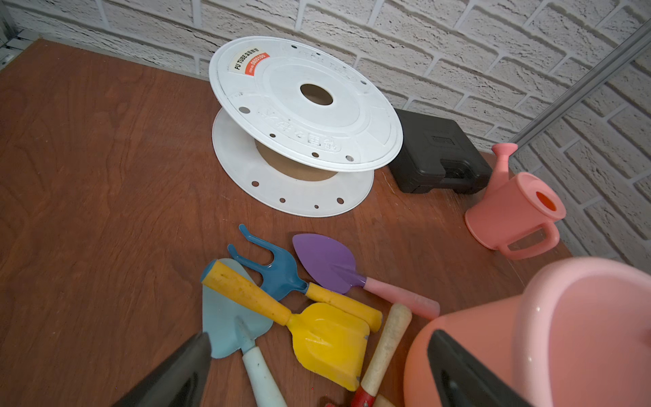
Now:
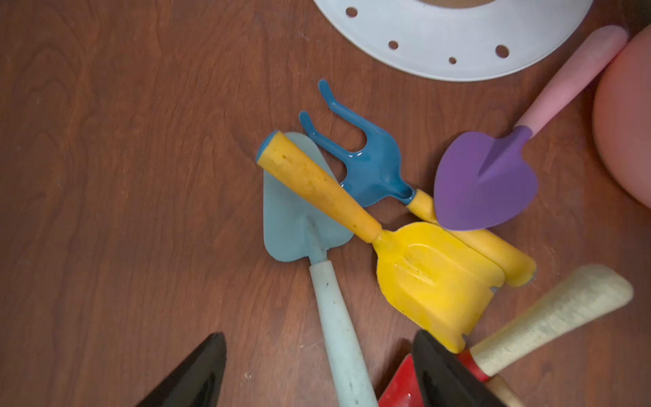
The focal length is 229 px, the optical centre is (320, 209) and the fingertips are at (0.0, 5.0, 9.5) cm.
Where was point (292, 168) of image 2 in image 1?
[227, 281]
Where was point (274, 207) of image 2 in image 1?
[210, 315]
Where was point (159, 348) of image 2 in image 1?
out of view
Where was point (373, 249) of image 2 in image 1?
[288, 330]
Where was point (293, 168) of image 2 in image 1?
[228, 281]
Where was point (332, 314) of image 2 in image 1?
[263, 387]
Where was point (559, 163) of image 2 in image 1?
[382, 254]
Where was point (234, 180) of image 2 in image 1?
[174, 301]
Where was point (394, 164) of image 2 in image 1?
[293, 269]
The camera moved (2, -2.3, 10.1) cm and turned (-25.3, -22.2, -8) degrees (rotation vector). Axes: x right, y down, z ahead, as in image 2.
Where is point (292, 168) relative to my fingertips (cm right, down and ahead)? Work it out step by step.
Same point in image 1: (227, 281)
Lens distortion: small
Without the rotation = (227, 281) rotated by (25.3, 22.2, 8) degrees = (321, 169)
Parallax in x = 321 - 292 = 29 px
Pixels from centre = 321 - 320 = 1 px
Depth = (focal length * move right - pixels from centre * move ahead) / parallax = (229 * 2 - 1 * 10.1) / 29 = (458 - 10.1) / 29 = 447.9 / 29 = 15.4 cm
Right of the camera: about -1.9 cm
Down from the camera: about -2.6 cm
From the fingertips = (right, down, depth) - fingertips = (-1.9, -2.6, 15.4) - (0.0, 5.0, 9.5) = (-1.9, -7.6, 5.9) cm
Would closing now pinch that exact spot? no
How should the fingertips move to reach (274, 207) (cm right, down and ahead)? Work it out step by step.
Same point in image 1: (210, 315)
Lens distortion: small
Without the rotation = (210, 315) rotated by (25.3, 22.2, 8) degrees = (307, 194)
Parallax in x = 307 - 274 = 33 px
Pixels from centre = 307 - 320 = -13 px
Depth = (focal length * move right - pixels from centre * move ahead) / parallax = (229 * 2 - (-13) * 10.1) / 33 = (458 - (-131.3)) / 33 = 589.3 / 33 = 17.9 cm
Right of the camera = (x - centre x) * depth / focal length = (274 - 320) * 17.9 / 229 = -3.6 cm
Down from the camera = (y - centre y) * depth / focal length = (207 - 209) * 17.9 / 229 = -0.2 cm
From the fingertips = (right, down, depth) - fingertips = (-3.6, -0.2, 17.9) - (0.0, 5.0, 9.5) = (-3.6, -5.2, 8.4) cm
Would closing now pinch that exact spot? no
